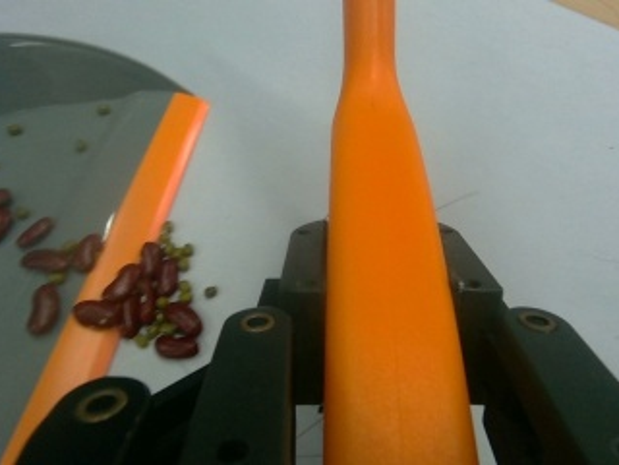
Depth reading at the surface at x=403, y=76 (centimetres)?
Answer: 22.2 cm
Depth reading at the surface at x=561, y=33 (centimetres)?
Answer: 24.2 cm
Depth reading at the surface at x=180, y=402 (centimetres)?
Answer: 6.7 cm
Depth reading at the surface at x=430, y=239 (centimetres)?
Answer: 8.4 cm
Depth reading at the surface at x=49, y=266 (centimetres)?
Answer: 16.6 cm
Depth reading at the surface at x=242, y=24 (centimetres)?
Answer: 24.9 cm
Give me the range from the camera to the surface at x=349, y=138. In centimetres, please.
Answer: 10.8 cm
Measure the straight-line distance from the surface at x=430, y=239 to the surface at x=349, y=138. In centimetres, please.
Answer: 3.8 cm
